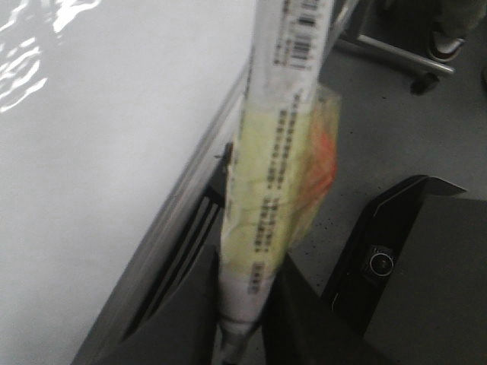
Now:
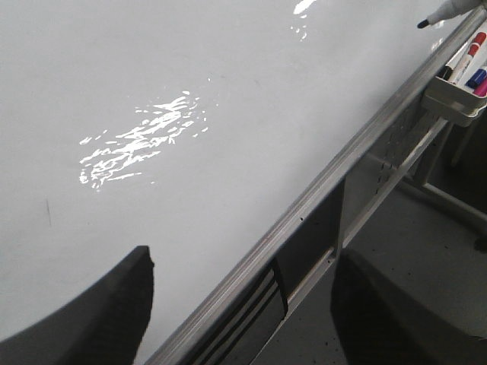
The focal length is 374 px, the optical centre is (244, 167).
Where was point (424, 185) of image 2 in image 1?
[358, 37]
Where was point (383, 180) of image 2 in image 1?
hidden
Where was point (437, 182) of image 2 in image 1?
[370, 32]
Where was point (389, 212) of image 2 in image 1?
[326, 74]
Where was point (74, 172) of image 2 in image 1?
out of view
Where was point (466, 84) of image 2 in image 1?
out of view
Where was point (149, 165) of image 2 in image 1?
out of view
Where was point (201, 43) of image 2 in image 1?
out of view
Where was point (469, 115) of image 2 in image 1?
out of view
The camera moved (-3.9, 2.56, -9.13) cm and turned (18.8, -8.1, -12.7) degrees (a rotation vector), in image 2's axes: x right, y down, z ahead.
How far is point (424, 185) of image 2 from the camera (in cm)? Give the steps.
In image 1: (358, 37)
Lens distortion: small
Corrected for the turn = (358, 37) rotated by (-18.8, 8.1, 12.7) degrees = (425, 194)
Shift in y = 194 - 185 = 9 px, too small to triangulate
Depth ≈ 116.2 cm
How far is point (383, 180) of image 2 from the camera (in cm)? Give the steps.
In image 1: hidden, so can't triangulate
Depth ≈ 73.5 cm
